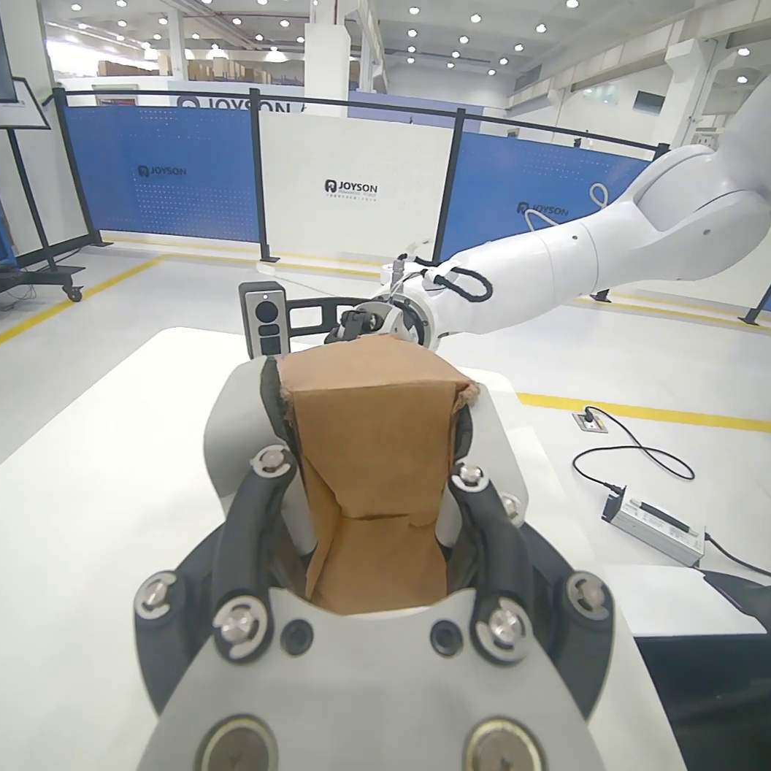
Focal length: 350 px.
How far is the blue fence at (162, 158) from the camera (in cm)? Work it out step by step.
Real size ≈ 90.6 cm
Opposite edges: (160, 232), (165, 107)
Size in pixels = sqrt((165 - 160)^2 + (232 - 107)^2) = 125 px
Distance = focal length * real size / size in pixels = 350 * 90.6 / 125 = 253.7 cm
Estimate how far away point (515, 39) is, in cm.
434.3
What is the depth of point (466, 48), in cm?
447.0
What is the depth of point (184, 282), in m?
2.351
